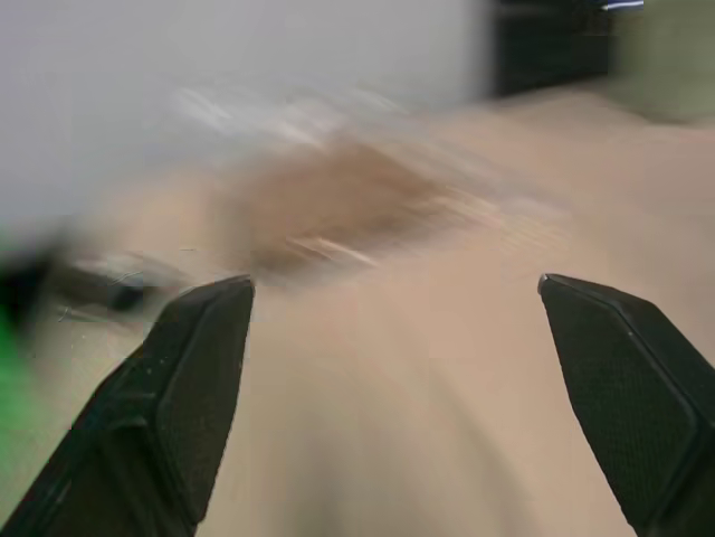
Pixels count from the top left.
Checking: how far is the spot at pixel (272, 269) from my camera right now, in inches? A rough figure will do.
About 13 inches from the camera.

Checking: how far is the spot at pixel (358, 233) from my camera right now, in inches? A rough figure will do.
About 13 inches from the camera.

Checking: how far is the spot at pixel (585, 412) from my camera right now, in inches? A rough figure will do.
About 3 inches from the camera.

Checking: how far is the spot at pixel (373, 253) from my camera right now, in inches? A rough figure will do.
About 13 inches from the camera.

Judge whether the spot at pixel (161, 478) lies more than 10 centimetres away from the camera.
No

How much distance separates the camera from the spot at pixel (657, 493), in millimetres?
It's about 63 millimetres away.

